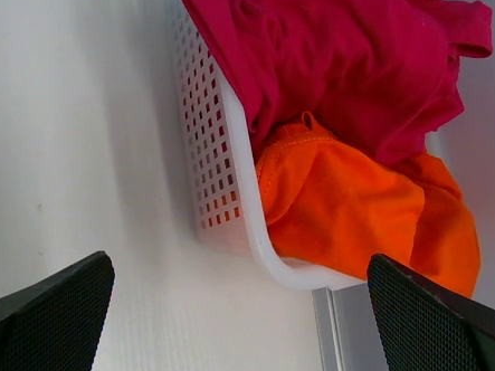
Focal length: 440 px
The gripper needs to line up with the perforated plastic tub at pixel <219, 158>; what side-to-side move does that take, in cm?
Left by 1.4 cm
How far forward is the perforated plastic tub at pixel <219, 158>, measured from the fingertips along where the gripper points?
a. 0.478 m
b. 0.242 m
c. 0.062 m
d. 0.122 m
d
